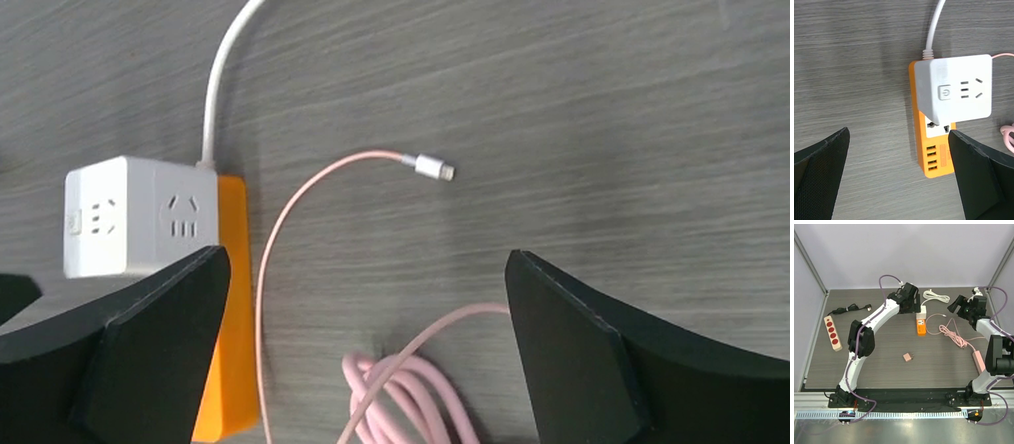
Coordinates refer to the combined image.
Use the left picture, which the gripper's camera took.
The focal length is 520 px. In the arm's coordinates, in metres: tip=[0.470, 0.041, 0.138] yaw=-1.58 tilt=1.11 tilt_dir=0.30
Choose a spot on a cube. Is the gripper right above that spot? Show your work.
Cube: pixel (135, 218)
Where the gripper would land: (493, 266)
Gap right in the image: about -0.153 m
Gap up in the image: about 0.022 m
Image right, in the arm's axes = (cos(yaw), sin(yaw)) = (cos(-1.58), sin(-1.58)) = (-0.009, -1.000)
Image up, in the arm's axes = (-sin(yaw), cos(yaw)) = (1.000, -0.009)
Move = gap right * image right + gap up * image up = -0.153 * (-0.009, -1.000) + 0.022 * (1.000, -0.009) = (0.023, 0.153) m
Target = tip + move = (0.470, 0.041) + (0.023, 0.153) = (0.493, 0.194) m
Distance to move = sqrt(0.023^2 + 0.153^2) = 0.155 m
Lined up (within 0.02 m)? 0.155 >= 0.02, so no
